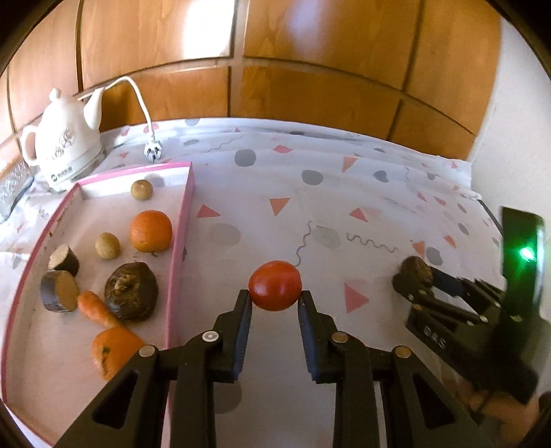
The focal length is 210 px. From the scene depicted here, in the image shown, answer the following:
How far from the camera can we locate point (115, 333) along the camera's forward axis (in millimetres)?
92

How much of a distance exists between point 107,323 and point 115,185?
0.19 m

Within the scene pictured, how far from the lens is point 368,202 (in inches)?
10.89

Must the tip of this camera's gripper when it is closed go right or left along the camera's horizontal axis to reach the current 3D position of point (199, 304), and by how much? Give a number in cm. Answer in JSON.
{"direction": "left", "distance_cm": 5.6}

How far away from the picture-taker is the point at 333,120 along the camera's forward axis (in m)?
0.41

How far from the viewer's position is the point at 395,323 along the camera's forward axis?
0.506ft

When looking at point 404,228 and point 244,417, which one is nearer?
point 244,417

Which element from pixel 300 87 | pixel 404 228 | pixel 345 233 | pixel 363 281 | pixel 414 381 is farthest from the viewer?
pixel 300 87

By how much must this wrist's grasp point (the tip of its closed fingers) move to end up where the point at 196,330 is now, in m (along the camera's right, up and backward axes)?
(-0.054, -0.029, -0.003)

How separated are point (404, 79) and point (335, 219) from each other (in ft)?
1.41

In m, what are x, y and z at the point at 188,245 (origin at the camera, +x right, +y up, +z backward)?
(-0.079, -0.005, -0.184)

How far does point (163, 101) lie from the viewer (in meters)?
0.33

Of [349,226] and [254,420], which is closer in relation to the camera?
[254,420]

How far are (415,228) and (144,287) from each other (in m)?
0.32

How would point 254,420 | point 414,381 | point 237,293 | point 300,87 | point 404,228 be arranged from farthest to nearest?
point 300,87
point 404,228
point 237,293
point 254,420
point 414,381

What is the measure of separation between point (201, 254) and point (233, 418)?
136 mm

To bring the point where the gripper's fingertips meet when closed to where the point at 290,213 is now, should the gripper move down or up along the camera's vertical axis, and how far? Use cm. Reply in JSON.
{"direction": "up", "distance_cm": 6.5}

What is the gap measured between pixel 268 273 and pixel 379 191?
0.28 m

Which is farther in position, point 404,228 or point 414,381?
point 404,228

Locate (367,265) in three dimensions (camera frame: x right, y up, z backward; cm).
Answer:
(9.5, -2.6, -19.9)

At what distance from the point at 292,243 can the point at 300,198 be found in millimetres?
78

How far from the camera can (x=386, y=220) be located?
0.26 metres

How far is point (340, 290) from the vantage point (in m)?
0.17

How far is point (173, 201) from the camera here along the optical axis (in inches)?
8.61

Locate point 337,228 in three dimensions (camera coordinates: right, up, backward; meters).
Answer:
(0.072, 0.013, -0.231)

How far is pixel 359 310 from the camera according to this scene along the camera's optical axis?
0.530 ft

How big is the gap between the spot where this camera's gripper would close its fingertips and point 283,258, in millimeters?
63
